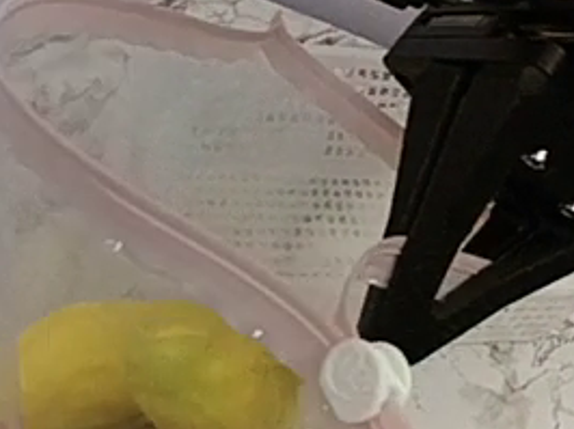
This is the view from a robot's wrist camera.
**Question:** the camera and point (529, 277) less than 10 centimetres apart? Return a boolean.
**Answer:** false

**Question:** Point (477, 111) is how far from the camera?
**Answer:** 17.7 centimetres

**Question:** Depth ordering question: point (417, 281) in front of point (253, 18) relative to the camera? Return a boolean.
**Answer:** true

